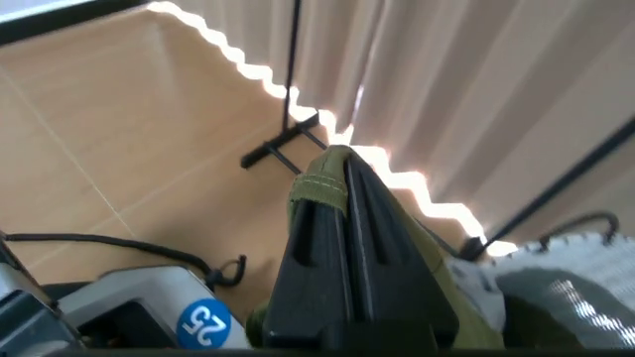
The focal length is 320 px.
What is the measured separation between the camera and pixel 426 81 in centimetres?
88.1

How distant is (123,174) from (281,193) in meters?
0.516

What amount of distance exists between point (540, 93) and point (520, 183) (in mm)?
270

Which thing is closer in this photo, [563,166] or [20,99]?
[563,166]

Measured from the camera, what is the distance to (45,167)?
1.030 meters

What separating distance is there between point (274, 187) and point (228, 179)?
0.501 ft

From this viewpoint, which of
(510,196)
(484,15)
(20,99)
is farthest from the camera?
(20,99)

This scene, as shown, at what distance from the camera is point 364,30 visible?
889 millimetres

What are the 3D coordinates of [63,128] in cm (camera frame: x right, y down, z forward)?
(-89.4, -18.1, 112.9)

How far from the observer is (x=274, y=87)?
4.246 feet

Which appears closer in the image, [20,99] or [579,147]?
[579,147]

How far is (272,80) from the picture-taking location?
126.4cm

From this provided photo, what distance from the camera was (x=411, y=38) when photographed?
32.04 inches

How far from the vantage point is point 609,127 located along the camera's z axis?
0.678m

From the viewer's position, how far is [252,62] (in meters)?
1.310

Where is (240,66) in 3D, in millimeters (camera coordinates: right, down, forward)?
(-322, -477, 1365)

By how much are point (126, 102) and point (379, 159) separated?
980 mm

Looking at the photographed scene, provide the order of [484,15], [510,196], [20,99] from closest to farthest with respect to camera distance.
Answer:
[484,15] < [510,196] < [20,99]

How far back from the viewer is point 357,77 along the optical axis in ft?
3.318

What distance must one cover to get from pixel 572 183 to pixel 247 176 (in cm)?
90.8

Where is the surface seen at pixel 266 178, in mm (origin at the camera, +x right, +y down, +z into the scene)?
(-166, -2, 1076)

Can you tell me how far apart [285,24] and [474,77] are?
0.623 meters
